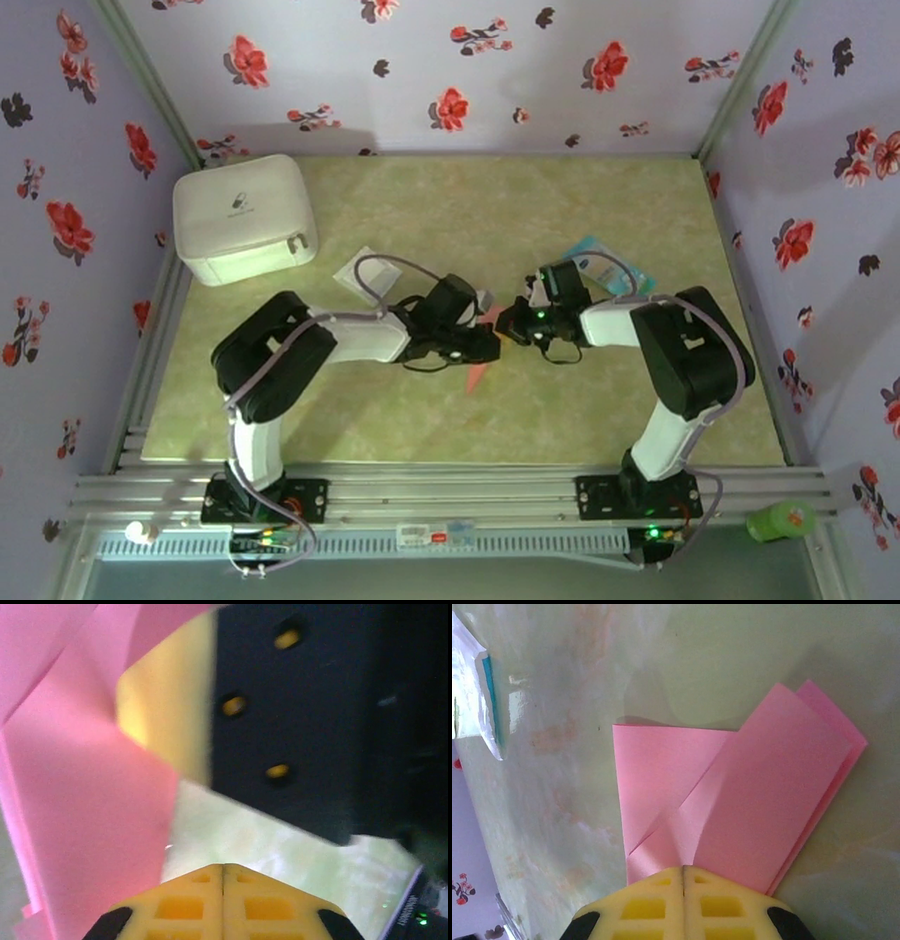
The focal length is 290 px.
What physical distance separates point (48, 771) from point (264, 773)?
57mm

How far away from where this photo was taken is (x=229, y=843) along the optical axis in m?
0.124

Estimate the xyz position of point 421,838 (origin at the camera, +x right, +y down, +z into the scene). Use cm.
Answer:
(4.2, 1.4, 6.2)

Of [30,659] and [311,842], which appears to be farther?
[311,842]

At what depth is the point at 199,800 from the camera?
111 millimetres

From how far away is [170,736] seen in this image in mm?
65

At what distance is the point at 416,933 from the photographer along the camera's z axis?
28.7 centimetres

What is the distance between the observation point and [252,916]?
71mm

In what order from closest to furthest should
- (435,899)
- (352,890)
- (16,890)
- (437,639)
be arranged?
(437,639) < (16,890) < (352,890) < (435,899)

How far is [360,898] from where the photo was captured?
0.752 feet

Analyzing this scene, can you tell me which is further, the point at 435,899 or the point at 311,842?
the point at 435,899

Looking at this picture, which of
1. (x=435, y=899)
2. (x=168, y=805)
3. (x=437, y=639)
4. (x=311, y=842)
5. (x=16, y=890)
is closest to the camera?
(x=437, y=639)

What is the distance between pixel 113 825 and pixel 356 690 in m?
0.076

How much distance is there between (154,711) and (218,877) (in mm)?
47

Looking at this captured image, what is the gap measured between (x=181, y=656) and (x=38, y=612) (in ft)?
0.140

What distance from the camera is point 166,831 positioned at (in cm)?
10.3

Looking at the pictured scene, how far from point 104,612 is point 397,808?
3.60 inches

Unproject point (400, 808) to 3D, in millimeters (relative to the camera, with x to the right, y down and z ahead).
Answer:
(38, 8, 62)

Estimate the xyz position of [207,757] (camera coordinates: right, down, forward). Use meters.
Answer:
(-0.004, -0.003, 0.062)

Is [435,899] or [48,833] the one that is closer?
[48,833]

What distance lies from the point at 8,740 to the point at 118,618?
0.046m

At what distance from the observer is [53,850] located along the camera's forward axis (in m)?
0.079

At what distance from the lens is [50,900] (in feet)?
0.260
